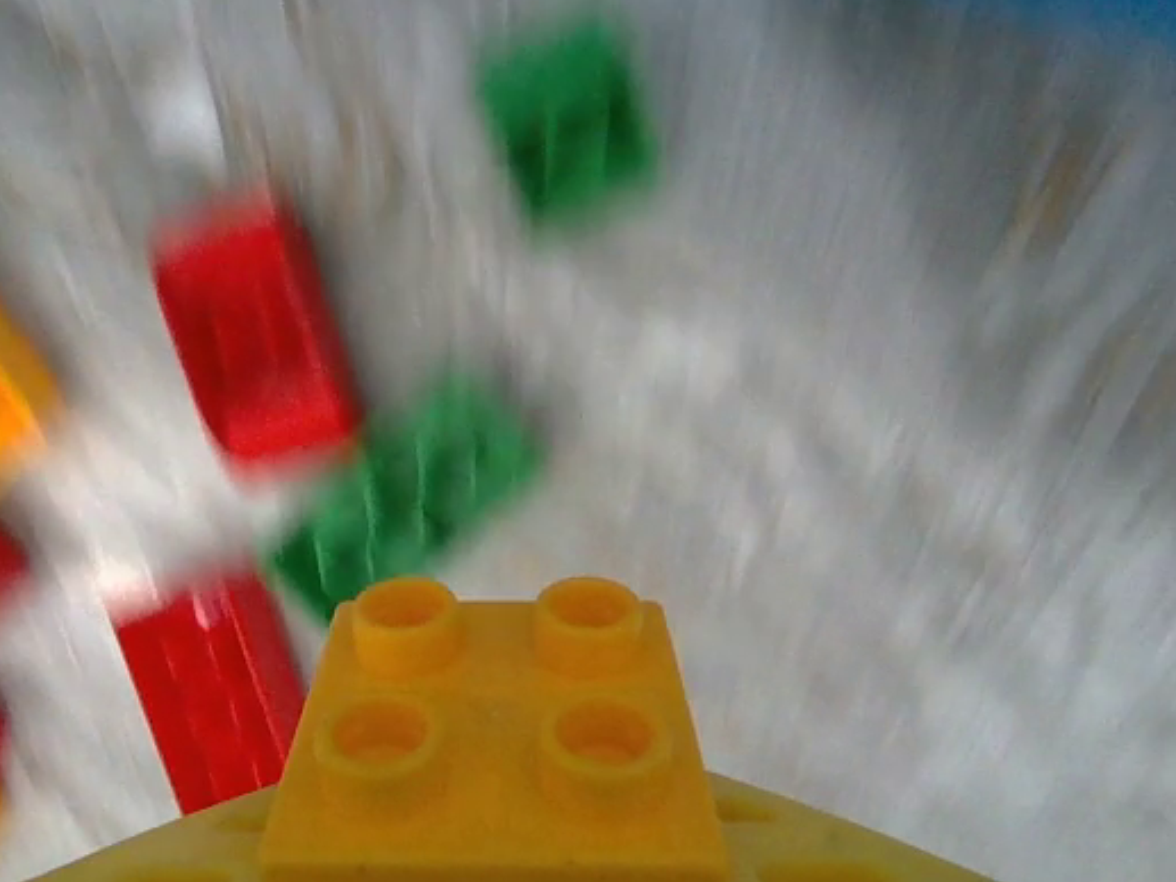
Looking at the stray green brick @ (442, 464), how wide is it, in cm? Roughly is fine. About 3 cm.
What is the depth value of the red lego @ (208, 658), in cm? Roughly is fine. 21 cm from the camera.
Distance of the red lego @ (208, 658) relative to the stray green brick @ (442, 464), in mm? About 74 mm, straight-line.
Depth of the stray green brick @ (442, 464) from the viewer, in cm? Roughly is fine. That's 20 cm.
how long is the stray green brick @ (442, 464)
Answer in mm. Best guess, 66 mm.
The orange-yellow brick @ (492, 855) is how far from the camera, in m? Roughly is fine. Around 0.06 m.
